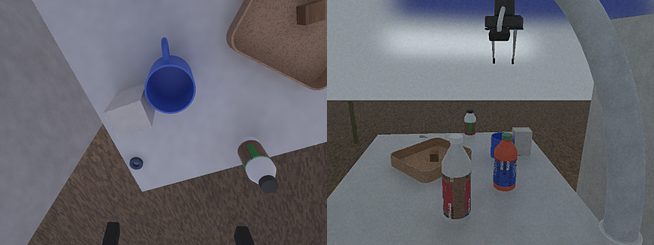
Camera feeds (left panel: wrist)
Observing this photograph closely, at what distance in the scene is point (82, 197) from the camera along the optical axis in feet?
5.63

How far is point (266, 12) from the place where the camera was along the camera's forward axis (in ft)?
1.22

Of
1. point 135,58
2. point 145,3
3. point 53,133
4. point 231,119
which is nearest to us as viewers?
point 145,3

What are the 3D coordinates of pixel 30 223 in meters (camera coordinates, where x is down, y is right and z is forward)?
(0.281, -0.369, 0.611)

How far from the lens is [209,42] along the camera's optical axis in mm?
399

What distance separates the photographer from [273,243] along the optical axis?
1.87m

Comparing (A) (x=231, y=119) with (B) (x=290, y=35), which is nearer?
(B) (x=290, y=35)

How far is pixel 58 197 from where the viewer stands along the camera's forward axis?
5.656ft

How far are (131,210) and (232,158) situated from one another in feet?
4.78

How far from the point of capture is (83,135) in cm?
99.0

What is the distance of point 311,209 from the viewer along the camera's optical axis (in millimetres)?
1678

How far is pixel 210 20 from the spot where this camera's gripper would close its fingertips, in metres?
0.36

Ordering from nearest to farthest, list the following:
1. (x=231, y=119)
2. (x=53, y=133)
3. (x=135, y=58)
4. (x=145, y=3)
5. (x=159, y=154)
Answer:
(x=145, y=3) → (x=135, y=58) → (x=231, y=119) → (x=159, y=154) → (x=53, y=133)

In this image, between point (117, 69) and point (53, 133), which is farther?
point (53, 133)

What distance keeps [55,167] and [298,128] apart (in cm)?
74.3

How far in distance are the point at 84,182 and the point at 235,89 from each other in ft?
4.94

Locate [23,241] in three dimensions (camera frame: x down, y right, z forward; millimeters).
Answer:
(311, -366, 575)

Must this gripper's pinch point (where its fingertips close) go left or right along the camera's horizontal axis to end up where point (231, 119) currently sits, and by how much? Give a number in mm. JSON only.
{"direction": "right", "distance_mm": 138}

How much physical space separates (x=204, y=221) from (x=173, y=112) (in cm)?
166.2

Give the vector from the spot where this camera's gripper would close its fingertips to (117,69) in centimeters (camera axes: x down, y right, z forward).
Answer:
(-15.9, -9.7, 31.5)

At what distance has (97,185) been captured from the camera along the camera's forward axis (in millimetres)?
1655

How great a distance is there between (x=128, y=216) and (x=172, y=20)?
1726mm

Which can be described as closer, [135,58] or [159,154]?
[135,58]

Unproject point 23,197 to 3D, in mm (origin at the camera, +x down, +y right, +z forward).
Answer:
(210, -392, 615)

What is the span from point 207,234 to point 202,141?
1.65 meters

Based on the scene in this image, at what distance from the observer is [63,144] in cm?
84.5
